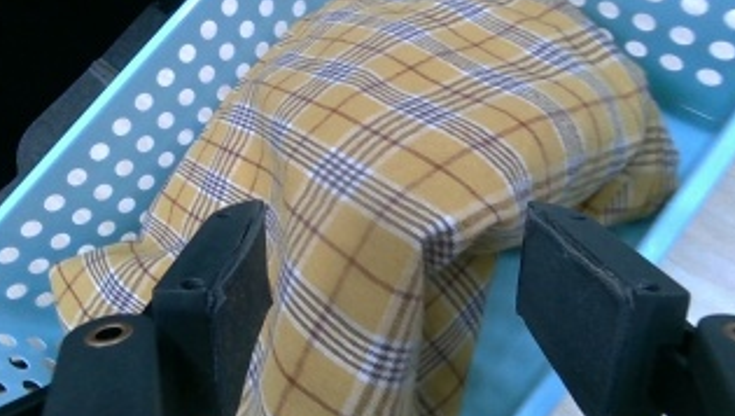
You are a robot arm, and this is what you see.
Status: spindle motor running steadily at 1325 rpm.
Operator: How much distance separates the camera from the yellow plaid cloth at (414, 134), in cm?
Robot: 13.8
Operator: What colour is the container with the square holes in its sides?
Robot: Blue, but the holes are round.
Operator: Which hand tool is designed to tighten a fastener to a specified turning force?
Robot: A torque wrench
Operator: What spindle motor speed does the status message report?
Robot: 1325 rpm
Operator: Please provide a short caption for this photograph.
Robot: Checked fabric between gripper jaws
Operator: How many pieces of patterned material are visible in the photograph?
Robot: One
Operator: In this picture, how far from the camera is the point at (379, 211), in cm?
Robot: 11.9
